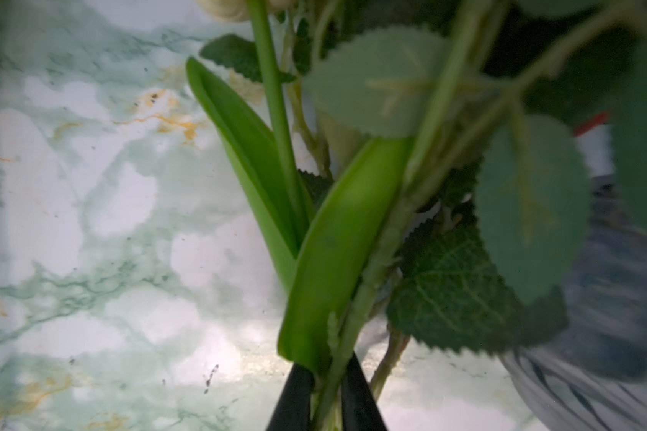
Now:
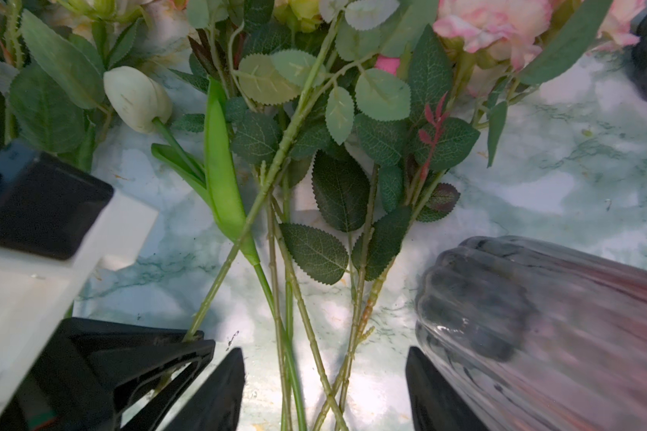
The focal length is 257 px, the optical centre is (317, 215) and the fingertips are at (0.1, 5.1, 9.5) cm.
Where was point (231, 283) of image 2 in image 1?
[196, 298]
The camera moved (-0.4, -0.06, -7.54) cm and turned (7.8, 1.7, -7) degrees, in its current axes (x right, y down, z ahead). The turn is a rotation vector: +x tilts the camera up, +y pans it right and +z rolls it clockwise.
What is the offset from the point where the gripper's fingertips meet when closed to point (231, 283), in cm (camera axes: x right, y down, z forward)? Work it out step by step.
Match in image 1: (196, 298)
Lens distortion: small
With the camera's turn undone = (196, 298) rotated by (-7.8, -1.7, 7) degrees = (168, 323)
Shift in x = 168 − 231 = -63 px
Pixels from centre = 168 − 317 = -149 px
Depth = (focal length × move right − pixels from centre × move ahead) / shift = (257 × (-0.4) − (-149) × (-7.54)) / (-63) = (-102.8 − 1123.46) / (-63) = -1226.26 / (-63) = 19.5 cm
Right of the camera ≈ -6.5 cm
Down from the camera ≈ 4.8 cm
Offset = (right, down, depth) − fingertips = (-6.5, 4.8, 19.5) − (0.1, 5.1, 9.5) = (-6.6, -0.3, 10.0) cm
Between the fingers? no
